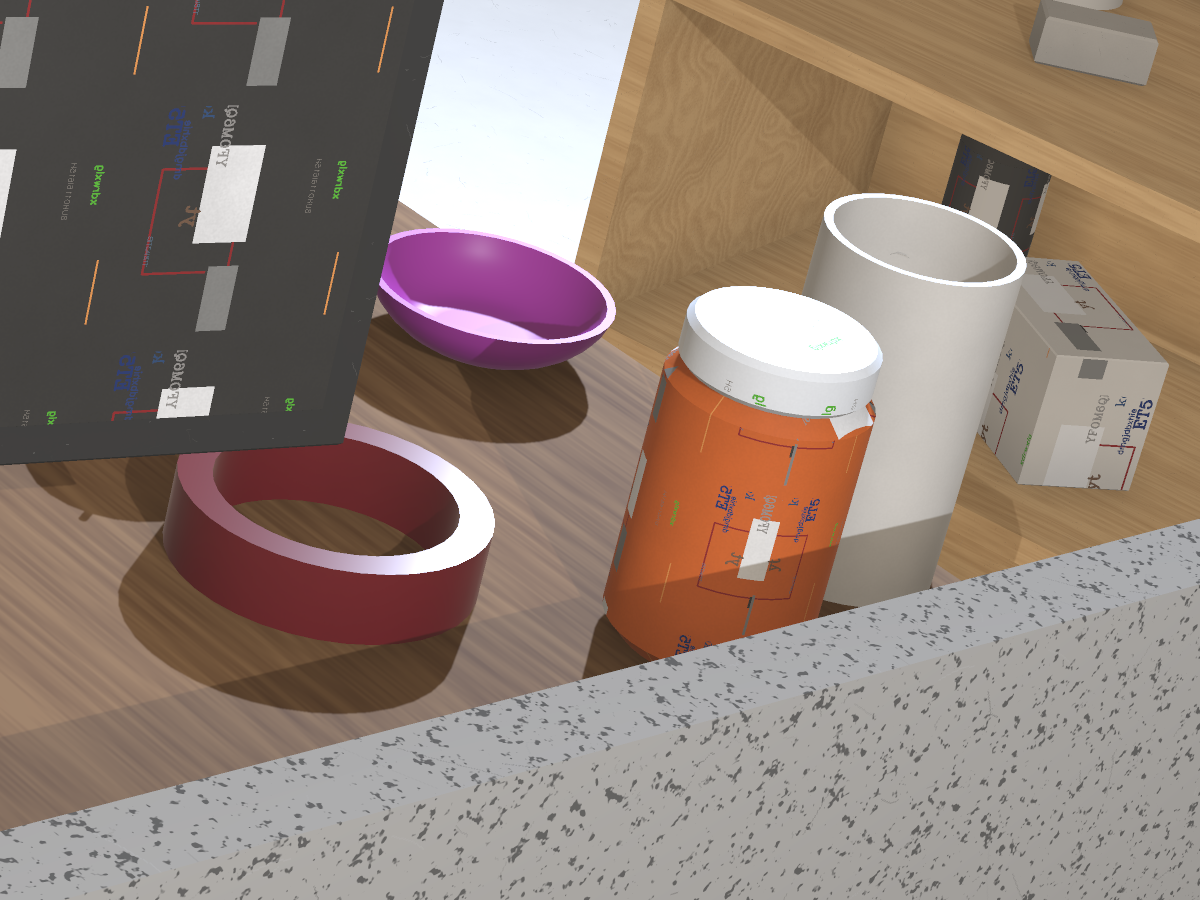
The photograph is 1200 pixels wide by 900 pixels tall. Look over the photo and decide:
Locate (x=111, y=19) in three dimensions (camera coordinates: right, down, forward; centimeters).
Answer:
(-11.7, -10.3, 102.8)

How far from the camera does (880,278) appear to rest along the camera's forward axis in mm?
1309

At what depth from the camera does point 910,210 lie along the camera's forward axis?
53.66 inches

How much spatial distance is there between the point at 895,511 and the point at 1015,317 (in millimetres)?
941

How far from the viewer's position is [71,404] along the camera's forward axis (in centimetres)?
107.9

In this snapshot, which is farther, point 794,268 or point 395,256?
point 794,268

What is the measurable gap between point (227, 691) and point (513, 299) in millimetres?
306

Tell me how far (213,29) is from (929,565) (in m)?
0.403

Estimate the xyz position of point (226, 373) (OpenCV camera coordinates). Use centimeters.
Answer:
(-9.6, -2.0, 109.9)

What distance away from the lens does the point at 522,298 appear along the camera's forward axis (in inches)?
58.66

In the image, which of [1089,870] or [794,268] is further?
[794,268]

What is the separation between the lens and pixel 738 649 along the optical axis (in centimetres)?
79.8

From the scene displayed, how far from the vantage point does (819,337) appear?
126.7 cm

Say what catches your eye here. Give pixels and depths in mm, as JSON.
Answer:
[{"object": "jar", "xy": [743, 472], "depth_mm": 1252}, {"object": "bowl", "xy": [491, 298], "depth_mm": 1490}]

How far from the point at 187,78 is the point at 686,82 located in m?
1.267

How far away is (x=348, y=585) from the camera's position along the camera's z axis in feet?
4.103

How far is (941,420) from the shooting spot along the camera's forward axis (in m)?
1.331
